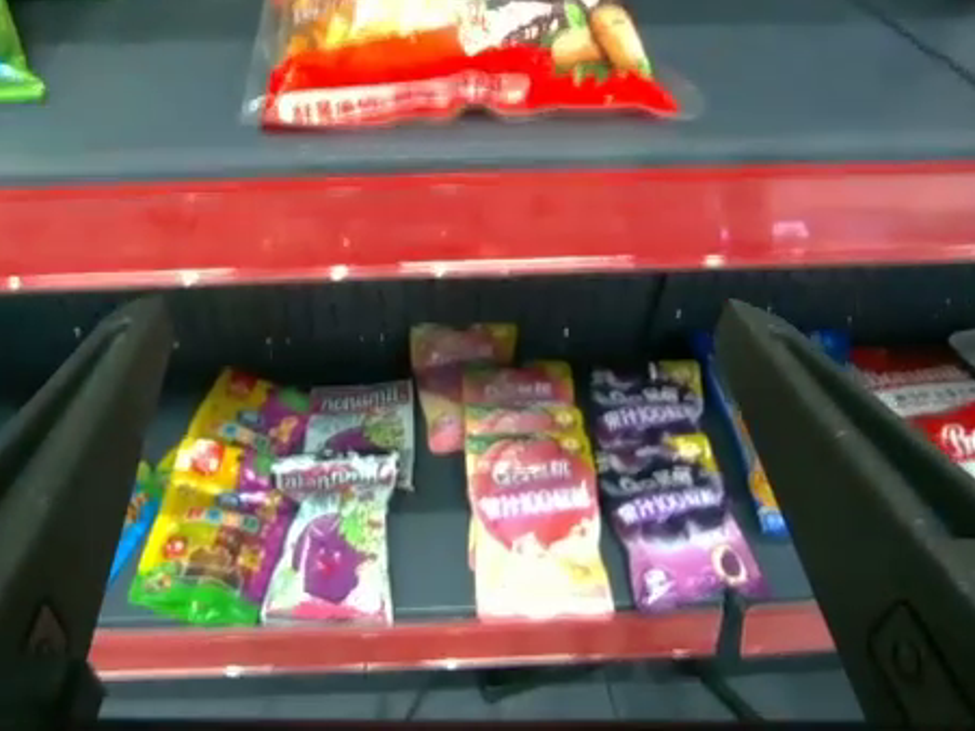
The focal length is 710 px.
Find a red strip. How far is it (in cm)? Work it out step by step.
Location: (76, 236)
Opposite edges: (378, 175), (381, 275)
Size in pixels = √((381 - 378)² + (275 - 175)²) = 100 px
Real size ≈ 3.9 cm
Distance from the camera = focal length · real size / size in pixels = 710 · 3.9 / 100 = 27.7 cm
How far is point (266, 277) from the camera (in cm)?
28.7
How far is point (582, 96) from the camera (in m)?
0.301
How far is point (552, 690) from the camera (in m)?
0.894
